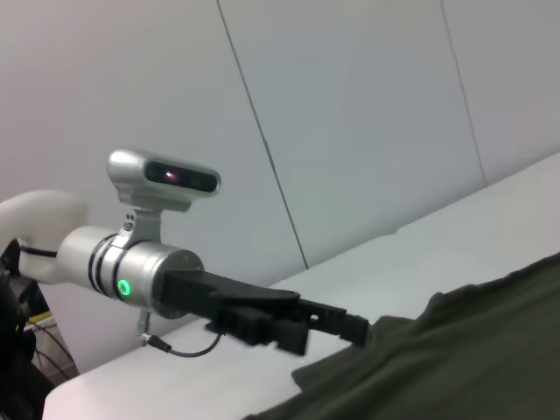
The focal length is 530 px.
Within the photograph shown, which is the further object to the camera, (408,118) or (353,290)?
(408,118)

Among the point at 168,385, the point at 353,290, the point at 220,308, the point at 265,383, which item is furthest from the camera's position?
the point at 353,290

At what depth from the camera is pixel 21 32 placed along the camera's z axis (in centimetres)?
73.0

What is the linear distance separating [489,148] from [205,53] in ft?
1.881

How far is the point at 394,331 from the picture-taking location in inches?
23.23

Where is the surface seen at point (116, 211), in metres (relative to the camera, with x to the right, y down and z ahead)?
(-0.256, -0.002, 0.810)

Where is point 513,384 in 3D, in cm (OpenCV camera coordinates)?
(18.9, 14.2, 44.2)

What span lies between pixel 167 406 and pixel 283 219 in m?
0.382

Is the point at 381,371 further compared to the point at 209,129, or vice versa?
the point at 209,129

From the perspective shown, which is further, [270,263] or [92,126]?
[270,263]

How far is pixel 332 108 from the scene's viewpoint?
0.907m

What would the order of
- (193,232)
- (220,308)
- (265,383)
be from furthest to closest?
(193,232) → (265,383) → (220,308)

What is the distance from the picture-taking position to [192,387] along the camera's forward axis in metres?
0.641

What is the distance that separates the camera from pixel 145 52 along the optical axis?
790 mm

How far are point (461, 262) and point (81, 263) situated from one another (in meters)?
0.492

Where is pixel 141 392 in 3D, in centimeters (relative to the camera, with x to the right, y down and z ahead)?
(-18.1, 22.8, 67.6)

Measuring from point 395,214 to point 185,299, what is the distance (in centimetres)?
65.1

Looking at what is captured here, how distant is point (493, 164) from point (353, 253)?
0.357 meters

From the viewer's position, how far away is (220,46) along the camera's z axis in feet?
2.710

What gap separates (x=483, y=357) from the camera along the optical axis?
1.577 feet

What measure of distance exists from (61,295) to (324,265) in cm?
41.7

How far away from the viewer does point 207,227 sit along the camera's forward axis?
2.828 ft

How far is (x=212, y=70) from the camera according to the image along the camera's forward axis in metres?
0.827
